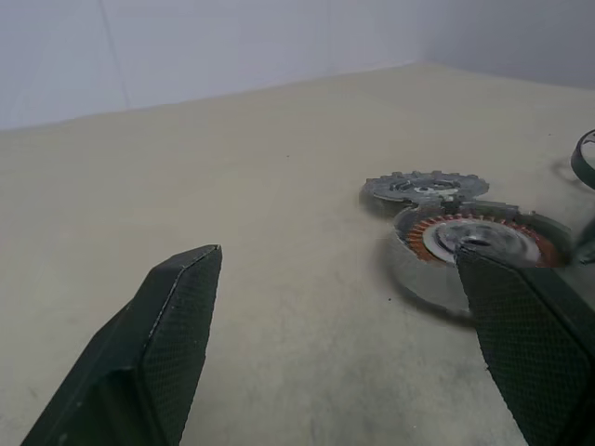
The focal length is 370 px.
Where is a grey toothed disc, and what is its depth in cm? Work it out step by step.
Position in the image: (416, 186)
Edge pixels: (363, 187), (488, 187)
Span in the image = 488 − 363 = 125 px
Physical span ≈ 9.2 cm
Depth = focal length × physical span / span in the image = 370 × 9.2 / 125 = 27.2 cm
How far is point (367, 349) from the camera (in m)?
0.17
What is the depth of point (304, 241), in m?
0.25
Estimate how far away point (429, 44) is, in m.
0.86
